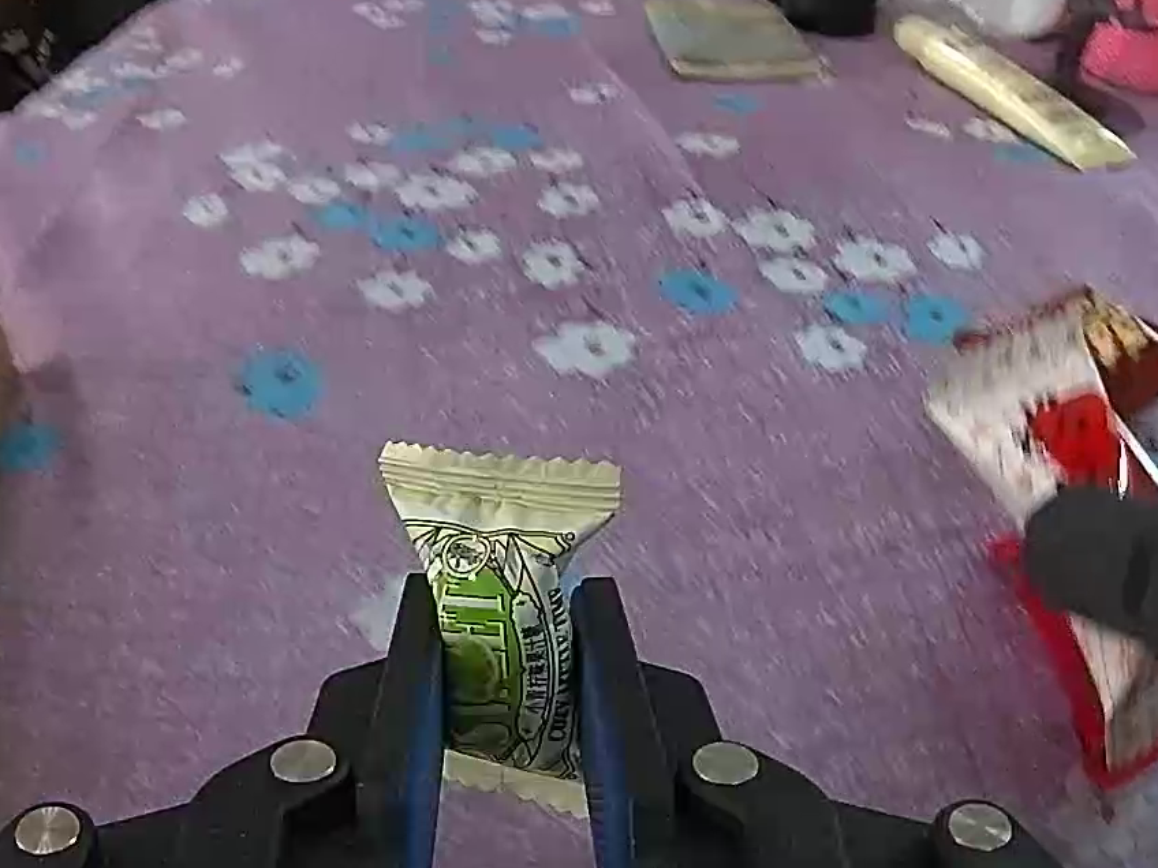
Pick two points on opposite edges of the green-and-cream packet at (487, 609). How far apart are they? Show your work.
True size ~ 4.1 cm
Opposite edges: (474, 756), (502, 455)
Size in pixels = sqrt((502 - 474)**2 + (756 - 455)**2) = 302 px
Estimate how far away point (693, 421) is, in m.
0.211
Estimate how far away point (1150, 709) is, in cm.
8.8
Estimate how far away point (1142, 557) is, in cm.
8.4
